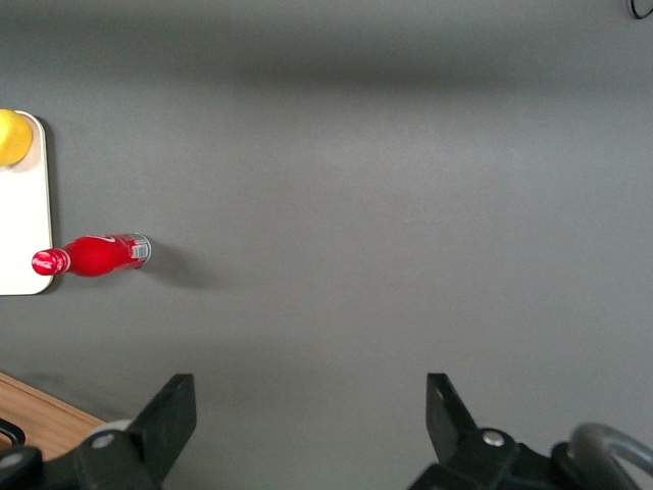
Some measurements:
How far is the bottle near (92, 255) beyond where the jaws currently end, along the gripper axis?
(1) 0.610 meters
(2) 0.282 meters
2
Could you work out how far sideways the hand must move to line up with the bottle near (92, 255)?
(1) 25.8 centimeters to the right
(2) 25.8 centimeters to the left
2
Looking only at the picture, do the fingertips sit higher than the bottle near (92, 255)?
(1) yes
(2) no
2
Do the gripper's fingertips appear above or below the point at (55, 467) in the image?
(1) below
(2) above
2
